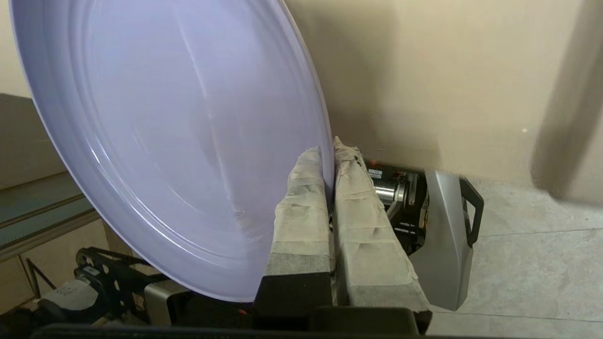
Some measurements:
(1) depth of the spot at pixel 523,261
Solution: 949 millimetres.
(2) the depth at the spot at pixel 470,309?
Solution: 1094 millimetres.
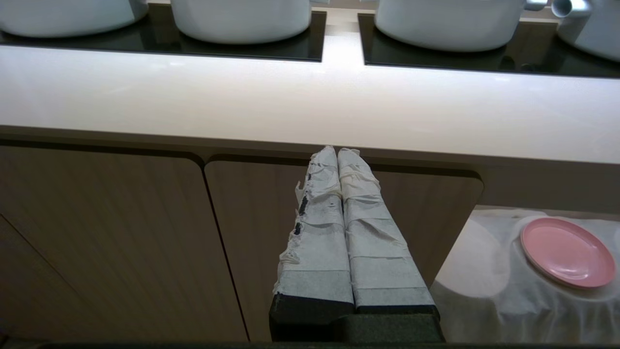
(3) depth of the spot at pixel 501,230
Solution: 862 millimetres.
(4) the depth at the spot at pixel 327,70?
Solution: 575 millimetres.
